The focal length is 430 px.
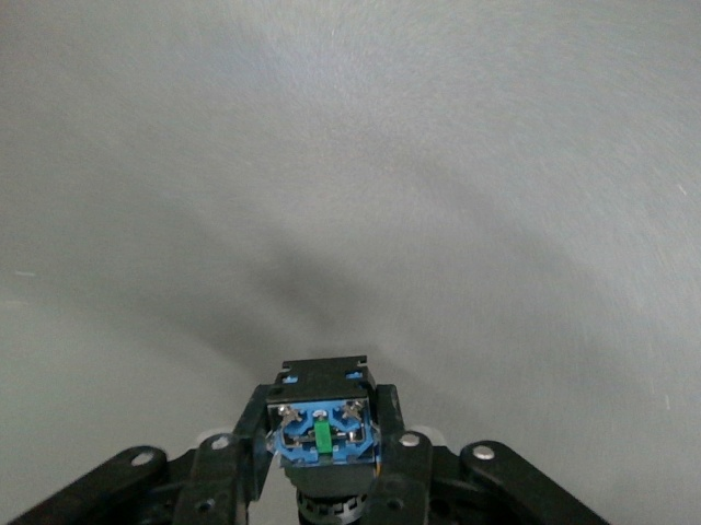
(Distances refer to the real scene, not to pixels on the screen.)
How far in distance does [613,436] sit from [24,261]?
281 millimetres

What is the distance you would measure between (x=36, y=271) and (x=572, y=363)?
0.808 ft

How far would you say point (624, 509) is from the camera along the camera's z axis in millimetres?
196

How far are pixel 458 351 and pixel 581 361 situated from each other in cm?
5.1

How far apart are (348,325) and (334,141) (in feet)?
0.254

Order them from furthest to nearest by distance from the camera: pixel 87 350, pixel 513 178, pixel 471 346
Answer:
pixel 87 350
pixel 471 346
pixel 513 178

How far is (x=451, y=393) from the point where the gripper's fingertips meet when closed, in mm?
60

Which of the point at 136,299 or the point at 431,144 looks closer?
the point at 431,144

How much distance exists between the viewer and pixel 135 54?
0.164 m

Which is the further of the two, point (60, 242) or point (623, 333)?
point (60, 242)

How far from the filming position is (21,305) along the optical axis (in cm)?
20.6

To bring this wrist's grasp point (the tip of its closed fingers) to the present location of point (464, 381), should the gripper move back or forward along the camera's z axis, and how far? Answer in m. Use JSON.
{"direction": "forward", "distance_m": 0.022}

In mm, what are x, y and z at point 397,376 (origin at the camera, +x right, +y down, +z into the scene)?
(19, 49, 190)

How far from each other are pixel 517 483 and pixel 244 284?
0.131m

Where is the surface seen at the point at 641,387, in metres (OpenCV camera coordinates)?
(0.121, 0.051, 0.178)

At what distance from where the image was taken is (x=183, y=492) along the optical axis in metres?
0.091

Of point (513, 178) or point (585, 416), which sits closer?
point (513, 178)

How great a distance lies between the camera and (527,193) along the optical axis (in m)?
0.161

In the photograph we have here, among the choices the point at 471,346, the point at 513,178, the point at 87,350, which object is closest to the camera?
the point at 513,178

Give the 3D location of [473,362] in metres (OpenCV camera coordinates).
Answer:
(0.052, 0.041, 0.184)

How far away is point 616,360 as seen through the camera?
176 millimetres

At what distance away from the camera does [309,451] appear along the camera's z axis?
0.451ft

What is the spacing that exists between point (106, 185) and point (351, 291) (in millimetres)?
115

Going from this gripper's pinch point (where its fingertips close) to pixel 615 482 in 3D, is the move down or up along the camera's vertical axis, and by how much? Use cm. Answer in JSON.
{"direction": "down", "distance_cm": 3.7}

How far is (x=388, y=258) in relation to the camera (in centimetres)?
17.5

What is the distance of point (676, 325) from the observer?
16.8cm

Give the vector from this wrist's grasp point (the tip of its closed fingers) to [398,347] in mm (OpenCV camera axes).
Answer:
(30, -27, 21)
